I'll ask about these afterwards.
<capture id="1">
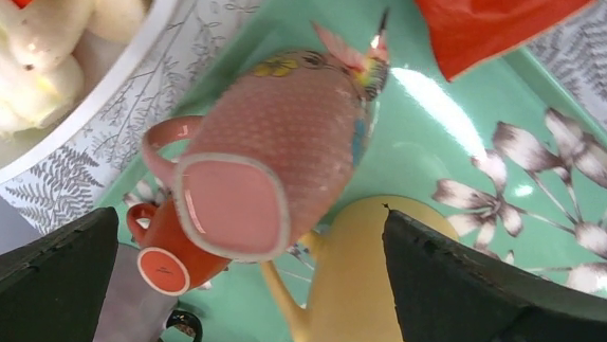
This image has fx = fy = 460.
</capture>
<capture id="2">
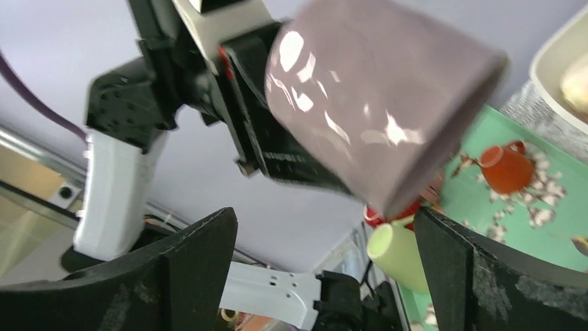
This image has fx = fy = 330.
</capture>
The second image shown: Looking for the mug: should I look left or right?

Right.

